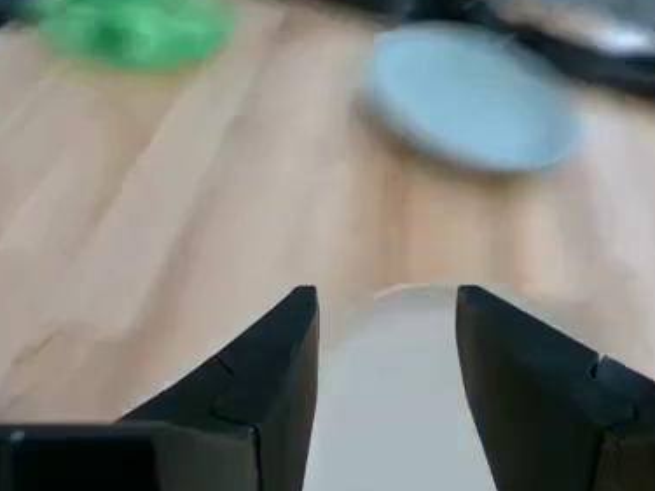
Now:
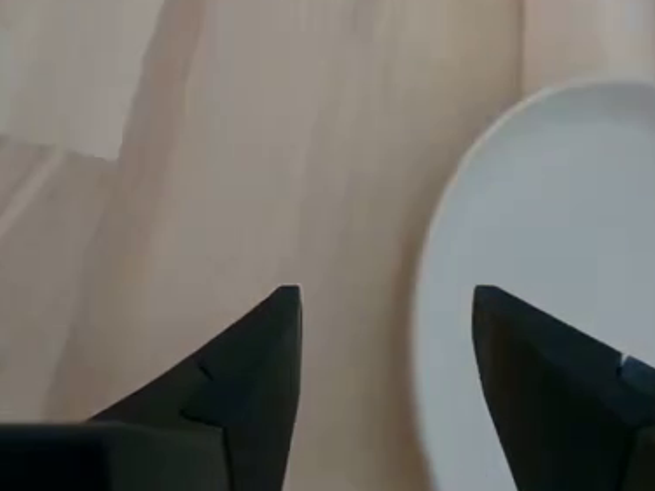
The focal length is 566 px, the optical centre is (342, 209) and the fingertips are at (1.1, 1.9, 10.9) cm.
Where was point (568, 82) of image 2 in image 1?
[433, 281]
